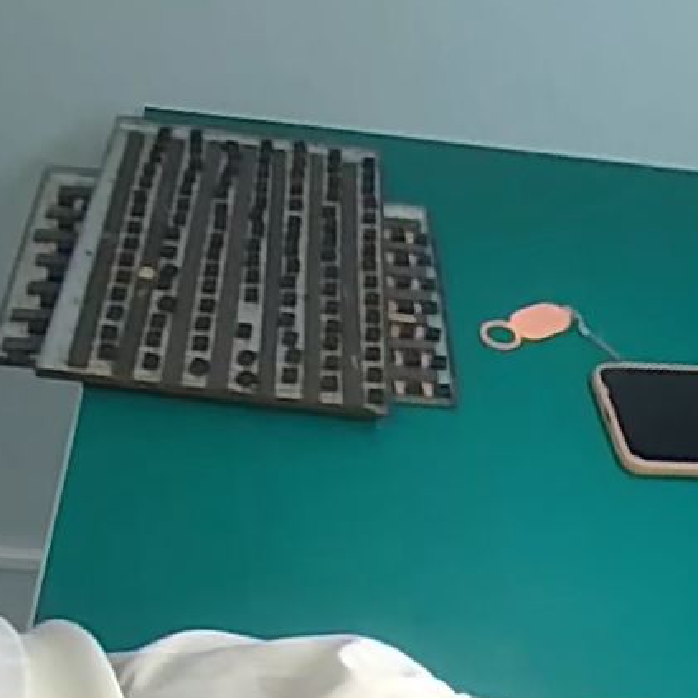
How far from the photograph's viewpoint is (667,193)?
0.808 m

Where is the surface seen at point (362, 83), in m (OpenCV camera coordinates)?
(0.007, -0.158, 0.632)

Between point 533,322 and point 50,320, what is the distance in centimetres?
27.6

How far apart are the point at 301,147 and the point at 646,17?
225 mm

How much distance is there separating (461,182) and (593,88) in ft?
0.552

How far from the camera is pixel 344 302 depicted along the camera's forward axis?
1.953 feet

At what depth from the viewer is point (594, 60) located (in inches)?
25.44

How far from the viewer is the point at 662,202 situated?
0.815m

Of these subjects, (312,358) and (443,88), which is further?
(443,88)

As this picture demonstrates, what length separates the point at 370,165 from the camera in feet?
2.270

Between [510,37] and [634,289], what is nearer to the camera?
[510,37]

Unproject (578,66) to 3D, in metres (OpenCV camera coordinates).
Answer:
(0.137, -0.170, 0.649)

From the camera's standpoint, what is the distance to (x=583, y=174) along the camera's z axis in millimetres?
802

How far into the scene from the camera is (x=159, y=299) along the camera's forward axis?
0.568m

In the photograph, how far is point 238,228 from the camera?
0.631m

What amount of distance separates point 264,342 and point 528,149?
29.7cm

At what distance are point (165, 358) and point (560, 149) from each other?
36.2 centimetres

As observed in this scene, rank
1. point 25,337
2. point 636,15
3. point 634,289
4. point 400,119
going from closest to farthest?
point 25,337
point 636,15
point 400,119
point 634,289

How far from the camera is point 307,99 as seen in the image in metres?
0.671

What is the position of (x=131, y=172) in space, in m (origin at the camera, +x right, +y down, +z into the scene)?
(-0.137, -0.111, 0.650)

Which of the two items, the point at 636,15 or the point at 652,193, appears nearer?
the point at 636,15

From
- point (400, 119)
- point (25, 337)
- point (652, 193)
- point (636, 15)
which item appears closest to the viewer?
point (25, 337)

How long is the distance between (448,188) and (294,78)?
0.791 feet
